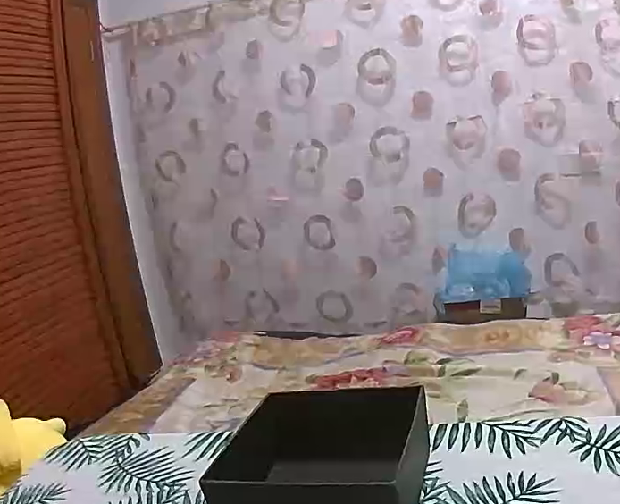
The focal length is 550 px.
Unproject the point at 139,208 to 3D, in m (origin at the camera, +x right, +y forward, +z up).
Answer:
(-0.803, 2.544, 0.236)

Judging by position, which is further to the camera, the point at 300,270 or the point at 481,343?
the point at 300,270

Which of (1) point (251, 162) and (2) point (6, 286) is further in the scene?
(1) point (251, 162)

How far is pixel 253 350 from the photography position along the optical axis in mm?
1603

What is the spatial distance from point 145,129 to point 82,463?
2.183 metres

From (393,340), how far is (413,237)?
0.797 m

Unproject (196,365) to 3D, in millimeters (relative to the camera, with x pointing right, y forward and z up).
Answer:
(-329, 1534, -311)

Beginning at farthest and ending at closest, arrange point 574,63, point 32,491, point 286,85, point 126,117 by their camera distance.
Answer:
point 126,117, point 286,85, point 574,63, point 32,491

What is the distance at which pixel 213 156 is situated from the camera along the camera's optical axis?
94.22 inches

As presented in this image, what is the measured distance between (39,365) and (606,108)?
6.832 feet

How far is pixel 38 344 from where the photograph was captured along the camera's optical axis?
4.060 feet

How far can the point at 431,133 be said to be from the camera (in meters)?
2.138

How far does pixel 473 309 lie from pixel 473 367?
764 mm

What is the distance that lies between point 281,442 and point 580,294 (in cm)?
193.1

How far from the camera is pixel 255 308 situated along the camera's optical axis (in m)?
2.460

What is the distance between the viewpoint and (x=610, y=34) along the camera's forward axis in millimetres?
1837

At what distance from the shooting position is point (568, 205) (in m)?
2.006

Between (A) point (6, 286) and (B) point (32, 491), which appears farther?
(A) point (6, 286)

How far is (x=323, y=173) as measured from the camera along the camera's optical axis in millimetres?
2272

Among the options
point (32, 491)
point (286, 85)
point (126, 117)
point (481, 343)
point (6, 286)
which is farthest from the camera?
point (126, 117)

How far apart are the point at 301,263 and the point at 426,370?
1.139 metres

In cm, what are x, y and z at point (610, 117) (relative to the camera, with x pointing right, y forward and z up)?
(112.1, 188.5, 59.3)

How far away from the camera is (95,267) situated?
1490mm
